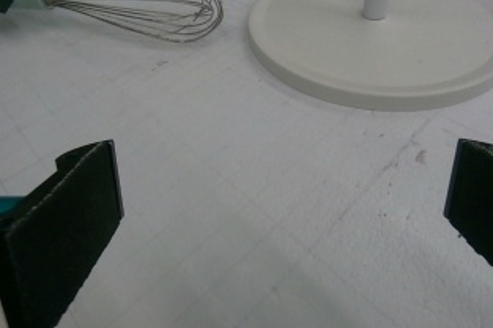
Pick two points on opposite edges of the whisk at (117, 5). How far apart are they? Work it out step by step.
True span ~ 19.2 cm
Edge pixels: (13, 5), (221, 5)
Apparent span = 221 - 13 = 208 px
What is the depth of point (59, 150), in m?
0.218
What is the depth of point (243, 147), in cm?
20.8
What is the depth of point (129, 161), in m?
0.207
